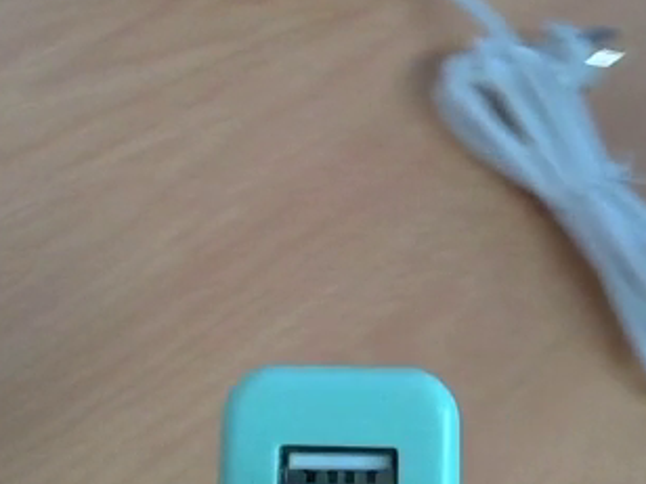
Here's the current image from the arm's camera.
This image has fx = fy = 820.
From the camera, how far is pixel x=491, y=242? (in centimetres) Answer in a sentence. The camera is 33.2 centimeters from pixel x=491, y=242.
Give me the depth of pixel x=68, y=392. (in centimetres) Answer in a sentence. The camera is 25.6 centimeters from pixel x=68, y=392.
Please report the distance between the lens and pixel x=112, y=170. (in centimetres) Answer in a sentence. It's about 30.5 centimeters away.
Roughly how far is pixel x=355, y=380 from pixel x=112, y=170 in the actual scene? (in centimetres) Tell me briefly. Approximately 23.6 centimeters.
